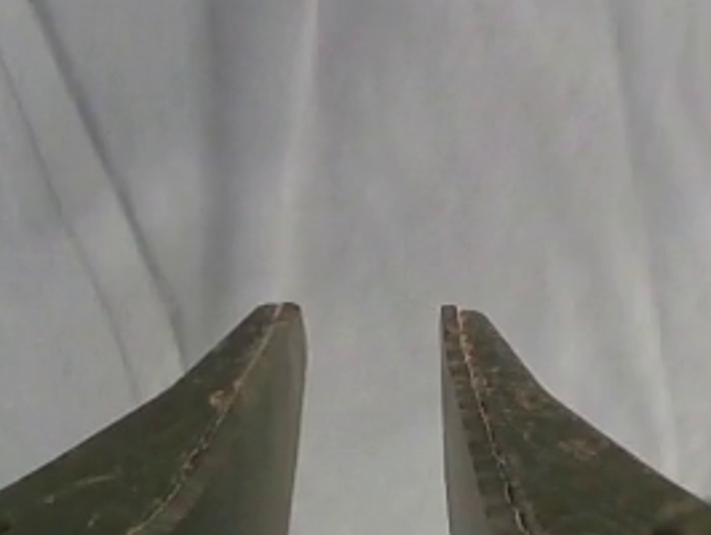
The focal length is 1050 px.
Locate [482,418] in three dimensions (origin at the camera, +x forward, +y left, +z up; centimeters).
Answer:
(9.9, -1.2, -1.4)

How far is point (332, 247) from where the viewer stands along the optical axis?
23.3 centimetres

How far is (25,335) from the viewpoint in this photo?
0.216 m

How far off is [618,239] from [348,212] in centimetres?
7.4

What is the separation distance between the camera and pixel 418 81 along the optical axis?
224 mm

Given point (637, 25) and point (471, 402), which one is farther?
point (637, 25)

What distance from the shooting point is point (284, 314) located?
13.9 centimetres

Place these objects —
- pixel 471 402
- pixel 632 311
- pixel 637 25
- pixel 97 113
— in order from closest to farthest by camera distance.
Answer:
pixel 471 402 < pixel 97 113 < pixel 637 25 < pixel 632 311

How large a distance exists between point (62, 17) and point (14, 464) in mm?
95

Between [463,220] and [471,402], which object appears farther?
[463,220]

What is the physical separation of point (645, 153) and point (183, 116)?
0.374 feet

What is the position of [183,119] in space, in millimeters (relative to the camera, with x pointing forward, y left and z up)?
(209, 34, 30)

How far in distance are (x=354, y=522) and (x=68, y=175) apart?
0.115 meters

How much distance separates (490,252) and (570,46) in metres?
0.051

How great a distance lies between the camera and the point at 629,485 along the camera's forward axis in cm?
8.2

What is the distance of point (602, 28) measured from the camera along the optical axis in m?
0.235

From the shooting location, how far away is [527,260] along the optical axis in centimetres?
25.3

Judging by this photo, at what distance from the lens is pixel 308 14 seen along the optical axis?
210 millimetres

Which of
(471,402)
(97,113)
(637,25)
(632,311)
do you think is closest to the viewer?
(471,402)

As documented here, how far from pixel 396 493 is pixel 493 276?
0.198 ft

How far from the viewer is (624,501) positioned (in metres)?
0.078

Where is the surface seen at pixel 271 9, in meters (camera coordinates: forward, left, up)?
(0.206, 0.017, 0.051)

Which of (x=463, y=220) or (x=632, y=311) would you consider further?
(x=632, y=311)
